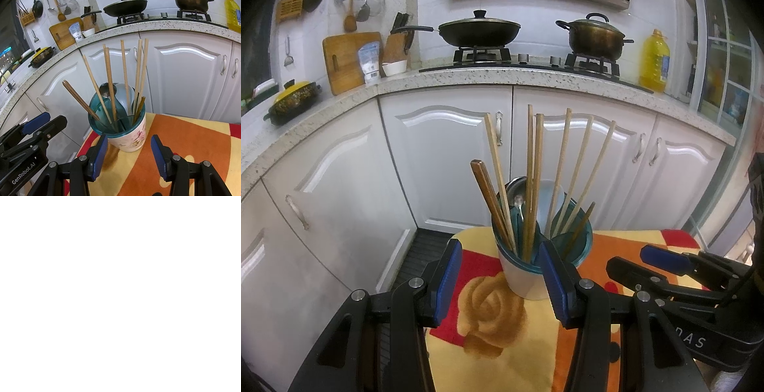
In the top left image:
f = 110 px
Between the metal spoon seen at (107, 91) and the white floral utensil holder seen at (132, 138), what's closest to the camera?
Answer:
The white floral utensil holder.
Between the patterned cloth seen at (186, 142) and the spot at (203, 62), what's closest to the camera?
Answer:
The patterned cloth seen at (186, 142).
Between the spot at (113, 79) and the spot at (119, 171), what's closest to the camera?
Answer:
The spot at (119, 171).
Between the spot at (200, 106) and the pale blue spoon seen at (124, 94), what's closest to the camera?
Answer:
The pale blue spoon seen at (124, 94).
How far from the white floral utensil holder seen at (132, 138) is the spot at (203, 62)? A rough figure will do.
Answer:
469 mm.
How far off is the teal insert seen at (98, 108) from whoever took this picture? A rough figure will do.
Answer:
252 mm.
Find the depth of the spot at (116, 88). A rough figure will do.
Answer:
244 mm.
